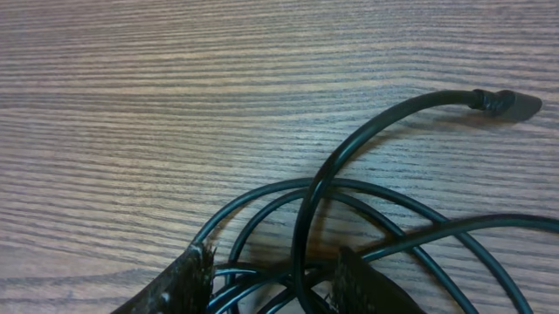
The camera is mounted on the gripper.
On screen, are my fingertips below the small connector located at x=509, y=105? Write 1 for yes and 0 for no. 1
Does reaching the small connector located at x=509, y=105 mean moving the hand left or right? Right
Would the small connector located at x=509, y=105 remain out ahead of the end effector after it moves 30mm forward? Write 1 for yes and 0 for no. 1
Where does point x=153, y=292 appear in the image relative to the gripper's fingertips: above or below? Below
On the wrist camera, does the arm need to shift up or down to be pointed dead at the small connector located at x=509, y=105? Up
